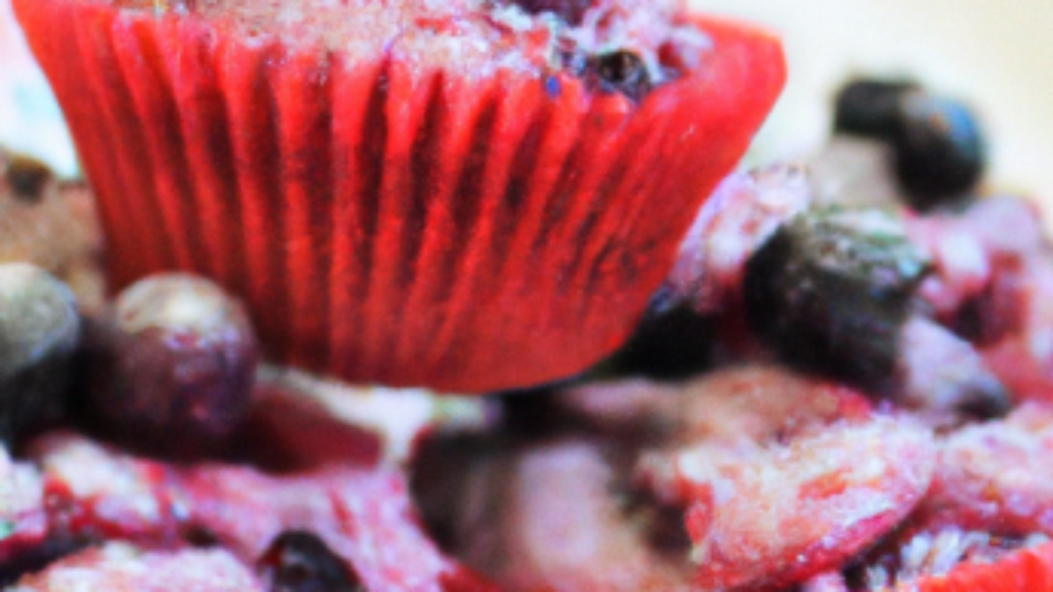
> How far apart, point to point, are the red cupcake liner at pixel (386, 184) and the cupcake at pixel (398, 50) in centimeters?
1.3 cm.
